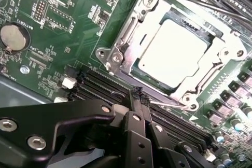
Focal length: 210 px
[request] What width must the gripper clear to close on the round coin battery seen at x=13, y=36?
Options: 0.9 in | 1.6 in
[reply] 0.9 in
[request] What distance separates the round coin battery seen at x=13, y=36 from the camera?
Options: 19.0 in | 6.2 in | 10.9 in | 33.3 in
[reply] 6.2 in
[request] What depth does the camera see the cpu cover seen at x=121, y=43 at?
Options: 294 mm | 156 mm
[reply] 156 mm
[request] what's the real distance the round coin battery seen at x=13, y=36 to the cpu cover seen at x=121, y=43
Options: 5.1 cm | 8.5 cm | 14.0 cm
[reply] 8.5 cm
